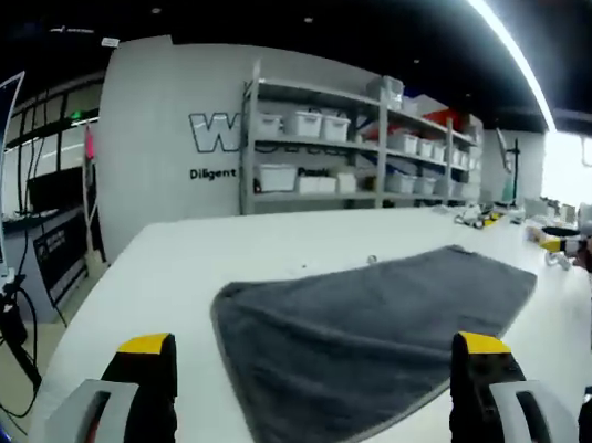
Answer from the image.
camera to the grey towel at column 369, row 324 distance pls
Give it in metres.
Estimated at 0.307 m.
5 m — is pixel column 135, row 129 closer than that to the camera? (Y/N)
Y
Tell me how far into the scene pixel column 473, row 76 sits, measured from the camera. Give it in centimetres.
Its depth is about 234.8 cm.
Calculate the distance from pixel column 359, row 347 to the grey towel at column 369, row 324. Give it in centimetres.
5.5 cm or so.
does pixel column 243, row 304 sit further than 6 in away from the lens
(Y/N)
Y
